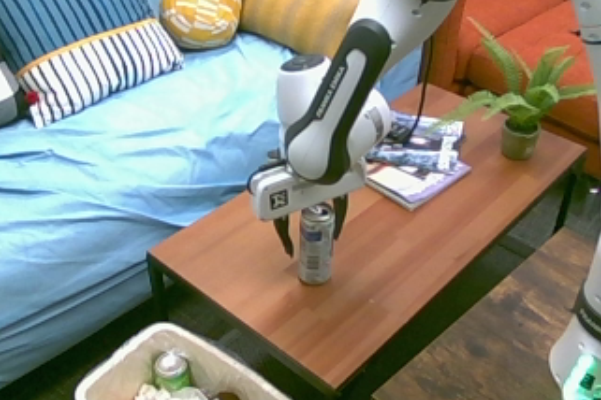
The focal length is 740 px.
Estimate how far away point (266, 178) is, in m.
1.15
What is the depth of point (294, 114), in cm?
108.9
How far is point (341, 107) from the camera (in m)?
0.94
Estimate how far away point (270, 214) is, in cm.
117.7
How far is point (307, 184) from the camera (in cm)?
118.5
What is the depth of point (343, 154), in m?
0.98
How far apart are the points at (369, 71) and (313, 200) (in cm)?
35.0
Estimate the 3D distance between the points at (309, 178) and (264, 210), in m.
0.18
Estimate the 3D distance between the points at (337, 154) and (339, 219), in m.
0.30
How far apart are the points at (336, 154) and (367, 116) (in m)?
0.09
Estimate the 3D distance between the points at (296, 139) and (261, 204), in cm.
19.6
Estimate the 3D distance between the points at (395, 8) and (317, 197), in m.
0.41
